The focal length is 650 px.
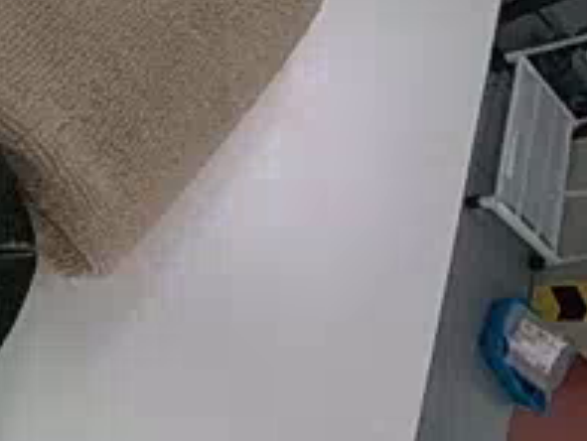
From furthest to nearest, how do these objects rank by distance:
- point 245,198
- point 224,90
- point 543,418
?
point 543,418, point 245,198, point 224,90

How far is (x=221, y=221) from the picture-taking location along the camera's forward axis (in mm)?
291

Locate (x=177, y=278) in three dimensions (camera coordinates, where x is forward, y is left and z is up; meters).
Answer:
(0.271, 0.050, -0.025)

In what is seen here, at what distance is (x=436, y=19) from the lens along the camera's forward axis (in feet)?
1.407

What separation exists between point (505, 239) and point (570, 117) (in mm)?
558

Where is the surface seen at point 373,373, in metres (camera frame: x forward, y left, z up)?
(0.348, -0.043, -0.083)

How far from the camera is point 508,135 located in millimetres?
1990

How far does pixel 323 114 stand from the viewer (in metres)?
0.346

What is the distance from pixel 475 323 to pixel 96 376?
5.783ft

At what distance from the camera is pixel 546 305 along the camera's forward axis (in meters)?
2.109

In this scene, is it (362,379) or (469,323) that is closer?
(362,379)

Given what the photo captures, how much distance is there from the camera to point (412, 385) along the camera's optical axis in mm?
369

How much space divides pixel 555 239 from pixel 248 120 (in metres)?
2.008

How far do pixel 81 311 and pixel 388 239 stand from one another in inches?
7.40

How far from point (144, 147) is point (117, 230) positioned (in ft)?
0.110

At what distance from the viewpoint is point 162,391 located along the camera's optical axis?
259 mm

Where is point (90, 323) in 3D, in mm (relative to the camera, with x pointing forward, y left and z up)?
(241, 78, -39)

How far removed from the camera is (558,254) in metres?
2.111

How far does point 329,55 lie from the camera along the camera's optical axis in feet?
1.165

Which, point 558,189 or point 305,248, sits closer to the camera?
point 305,248

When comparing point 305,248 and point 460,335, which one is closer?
point 305,248

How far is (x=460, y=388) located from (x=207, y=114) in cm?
169.3

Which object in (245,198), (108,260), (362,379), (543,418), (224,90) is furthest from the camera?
(543,418)
